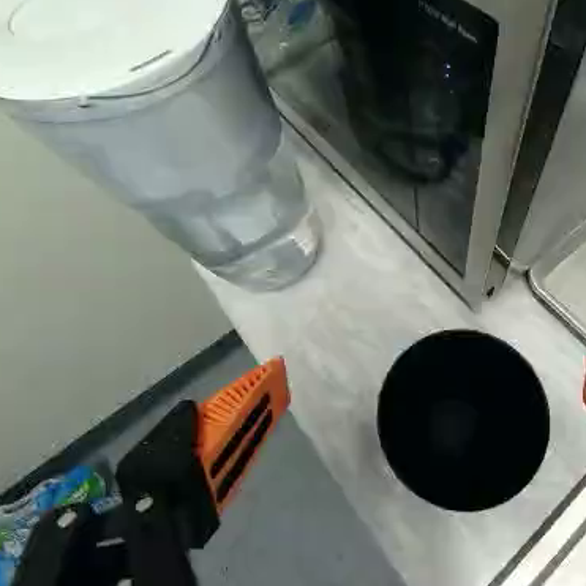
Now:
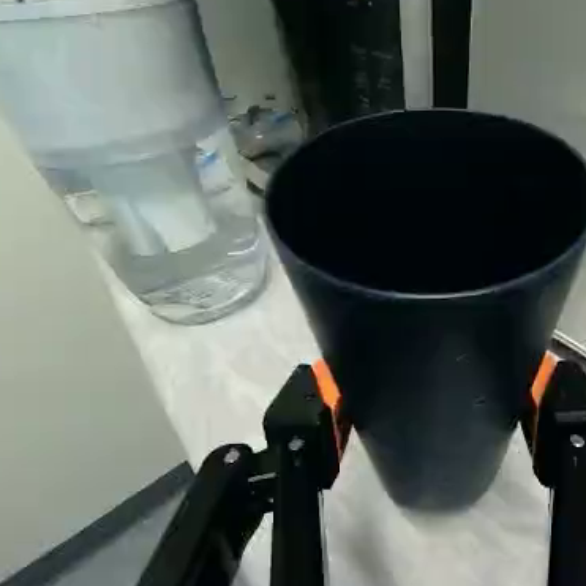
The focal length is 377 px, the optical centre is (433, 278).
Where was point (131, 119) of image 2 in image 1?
[208, 169]
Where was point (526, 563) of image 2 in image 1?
[535, 502]
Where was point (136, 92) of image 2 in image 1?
[210, 147]
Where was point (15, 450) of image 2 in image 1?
[101, 326]
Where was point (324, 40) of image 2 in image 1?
[392, 72]
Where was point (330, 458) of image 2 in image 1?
on the gripper
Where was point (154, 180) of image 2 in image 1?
[230, 206]
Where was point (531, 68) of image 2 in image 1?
out of view
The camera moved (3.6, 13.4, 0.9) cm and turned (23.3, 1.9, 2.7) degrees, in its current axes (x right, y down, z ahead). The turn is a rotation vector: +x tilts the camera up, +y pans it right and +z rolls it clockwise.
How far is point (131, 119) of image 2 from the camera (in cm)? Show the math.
In image 1: (208, 169)
Lens distortion: small
With the camera's turn undone = (208, 169) rotated by (-23.3, -1.9, -2.7) degrees = (196, 336)
Shift in y = 336 - 119 = 217 px
Pixels from centre = 336 - 278 = 58 px
Depth = (focal length * move down - pixels from centre * move ahead) / shift = (377 * 13.4 - 58 * 0.9) / 217 = (5051.8 - 52.2) / 217 = 4999.6 / 217 = 23.0 cm
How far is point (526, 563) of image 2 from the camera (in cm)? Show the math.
In image 1: (535, 502)
Lens distortion: small
With the camera's turn undone = (535, 502) rotated by (-23.3, -1.9, -2.7) degrees = (584, 783)
Shift in y = 783 - 563 = 220 px
Pixels from centre = 783 - 278 = 505 px
Depth = (focal length * move down - pixels from centre * move ahead) / shift = (377 * 13.4 - 505 * 0.9) / 220 = (5051.8 - 454.5) / 220 = 4597.3 / 220 = 20.9 cm
